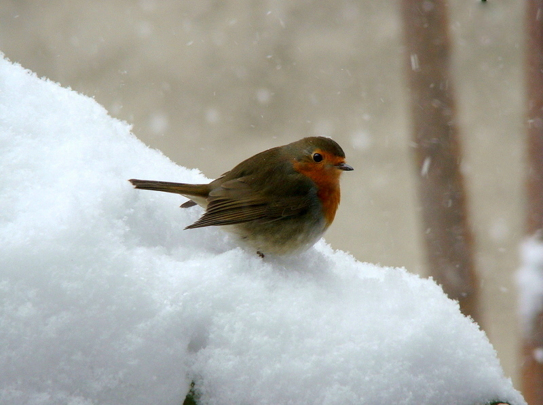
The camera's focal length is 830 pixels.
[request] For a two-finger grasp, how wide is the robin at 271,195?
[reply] approx. 0.062 m
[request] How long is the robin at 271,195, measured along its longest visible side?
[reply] approx. 0.130 m
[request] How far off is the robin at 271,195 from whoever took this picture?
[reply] approx. 0.496 m
